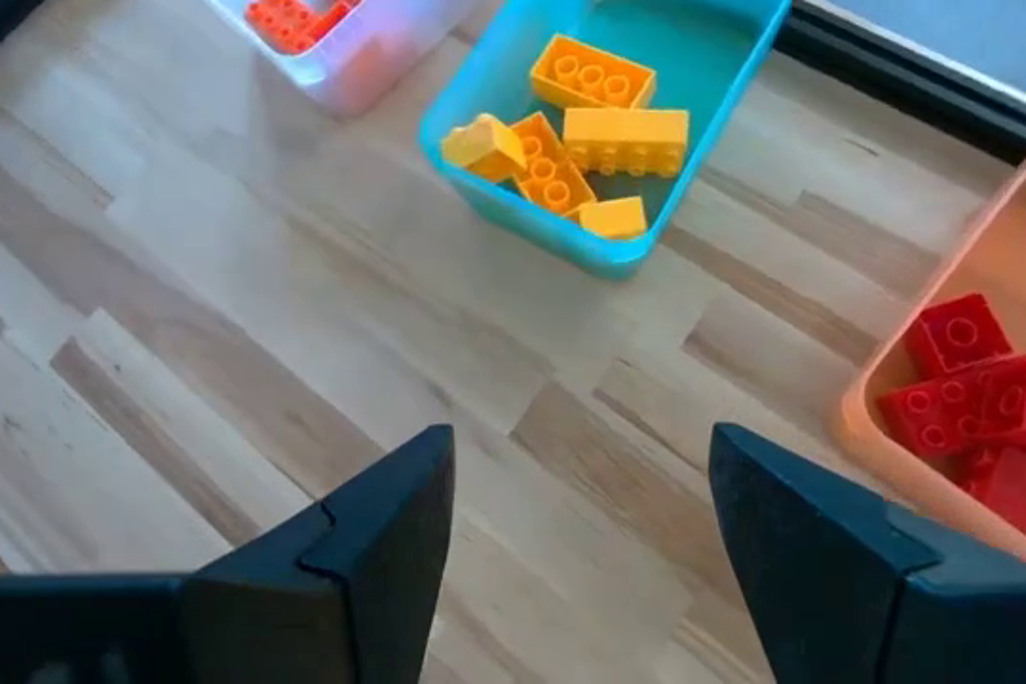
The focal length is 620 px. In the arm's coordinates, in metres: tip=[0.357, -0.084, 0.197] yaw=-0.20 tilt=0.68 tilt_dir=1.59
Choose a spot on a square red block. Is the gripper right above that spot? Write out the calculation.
Square red block: at (930, 409)
Where the gripper would land: (623, 505)
Gap right in the image ≈ 0.139 m
Gap up in the image ≈ 0.039 m
Image right, in the arm's axes = (cos(yaw), sin(yaw)) = (cos(-0.20), sin(-0.20)) = (0.980, -0.199)
Image up, in the arm's axes = (-sin(yaw), cos(yaw)) = (0.199, 0.980)
Move = gap right × image right + gap up × image up = 0.139 × (0.980, -0.199) + 0.039 × (0.199, 0.980) = (0.144, 0.011) m
New position = tip + move = (0.357, -0.084) + (0.144, 0.011) = (0.501, -0.073) m
Distance to move = √(0.144² + 0.011²) = 0.144 m
Lined up (within 0.02 m)? 0.144 ≥ 0.02, so no
